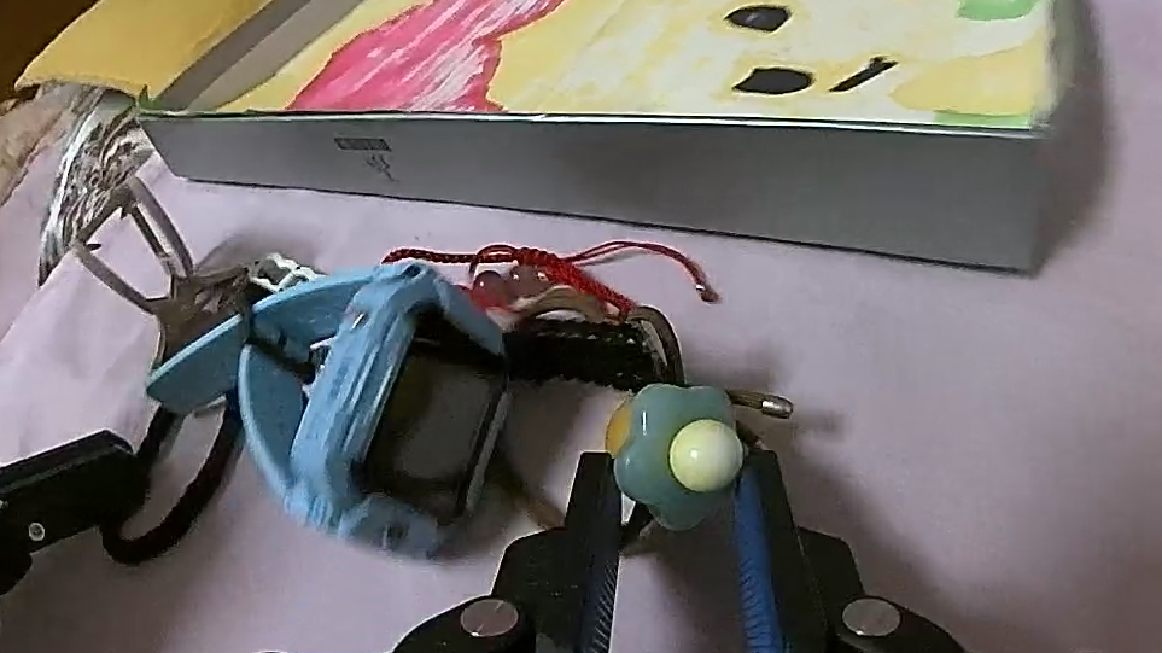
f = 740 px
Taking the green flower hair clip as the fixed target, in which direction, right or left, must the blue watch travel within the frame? right
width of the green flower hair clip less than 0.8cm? no
